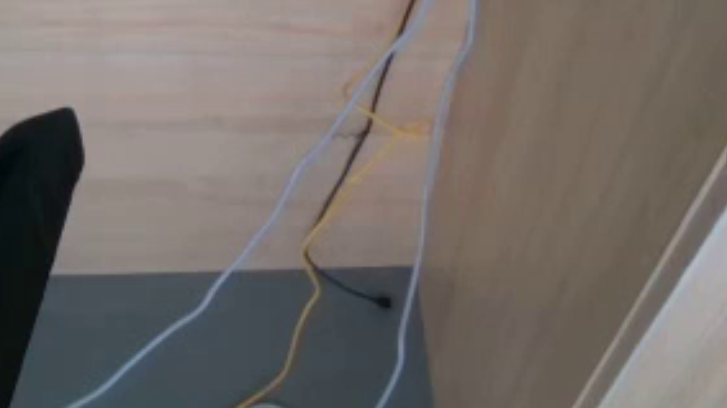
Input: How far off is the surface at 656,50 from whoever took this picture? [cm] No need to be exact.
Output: 49 centimeters
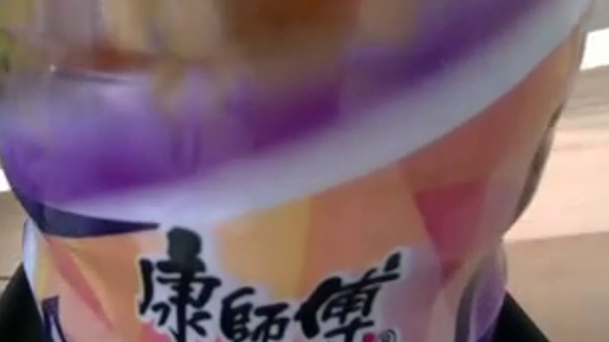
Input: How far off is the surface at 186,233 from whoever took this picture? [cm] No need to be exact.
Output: 6 centimeters
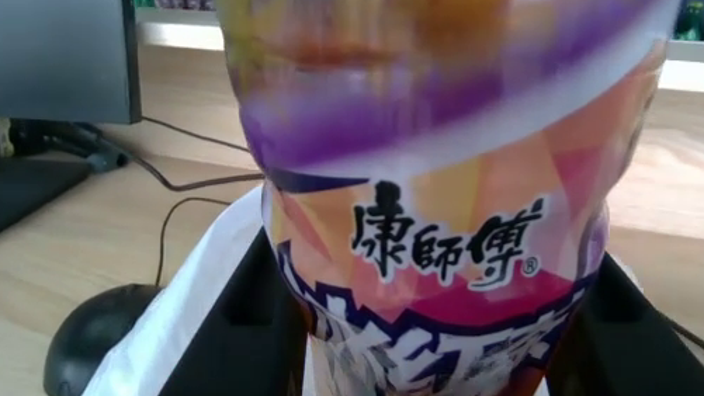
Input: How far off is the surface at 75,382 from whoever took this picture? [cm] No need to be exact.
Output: 27 centimeters
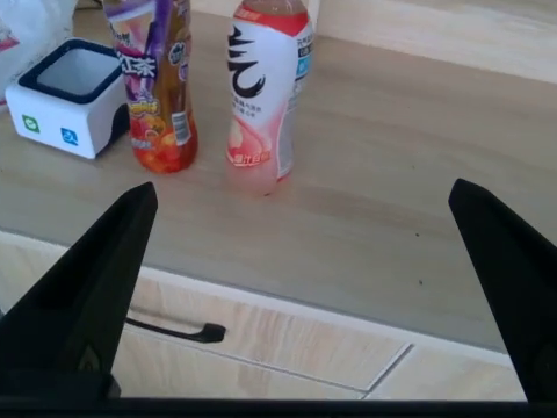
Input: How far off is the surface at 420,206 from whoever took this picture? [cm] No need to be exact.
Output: 41 centimeters
